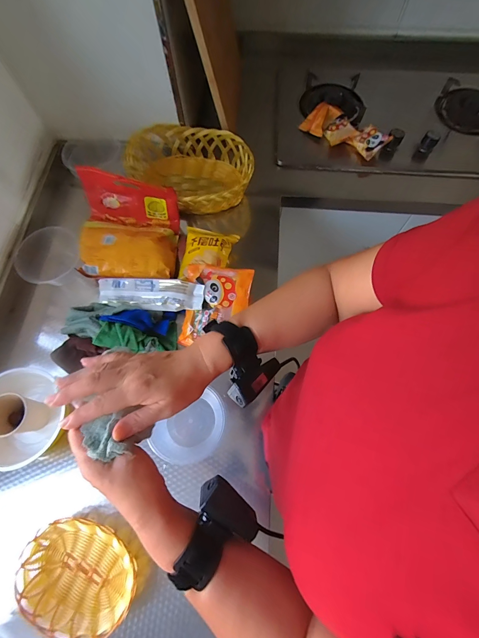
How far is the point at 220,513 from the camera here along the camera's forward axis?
0.310 meters

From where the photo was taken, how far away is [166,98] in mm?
687

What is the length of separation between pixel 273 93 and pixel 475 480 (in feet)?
3.770

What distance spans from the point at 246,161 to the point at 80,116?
40.4cm

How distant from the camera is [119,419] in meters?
0.312

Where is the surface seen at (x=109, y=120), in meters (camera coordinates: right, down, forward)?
(-0.312, -0.478, 0.722)

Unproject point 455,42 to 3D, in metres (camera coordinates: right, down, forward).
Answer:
(0.633, -0.814, 0.882)

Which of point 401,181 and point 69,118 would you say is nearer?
point 69,118

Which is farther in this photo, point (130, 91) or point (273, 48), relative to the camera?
point (273, 48)

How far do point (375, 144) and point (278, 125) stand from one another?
11.34 inches

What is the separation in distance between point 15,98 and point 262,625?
40.11 inches

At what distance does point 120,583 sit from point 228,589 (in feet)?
1.078

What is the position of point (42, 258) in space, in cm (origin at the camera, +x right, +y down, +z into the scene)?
(-43.9, -13.6, 67.0)

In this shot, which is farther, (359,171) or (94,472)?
(359,171)

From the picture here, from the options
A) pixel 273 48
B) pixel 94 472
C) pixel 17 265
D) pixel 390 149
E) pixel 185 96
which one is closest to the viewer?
pixel 94 472

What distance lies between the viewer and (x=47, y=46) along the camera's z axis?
598 mm

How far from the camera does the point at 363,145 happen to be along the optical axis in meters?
0.780

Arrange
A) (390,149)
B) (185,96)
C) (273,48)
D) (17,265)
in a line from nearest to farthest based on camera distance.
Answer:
(17,265) < (185,96) < (390,149) < (273,48)

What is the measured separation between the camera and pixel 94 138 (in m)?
0.760

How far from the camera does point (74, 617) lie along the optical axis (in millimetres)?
466

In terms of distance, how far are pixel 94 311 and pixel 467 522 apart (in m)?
0.637

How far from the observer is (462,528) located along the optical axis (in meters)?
0.154

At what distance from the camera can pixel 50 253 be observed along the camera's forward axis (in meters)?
0.685
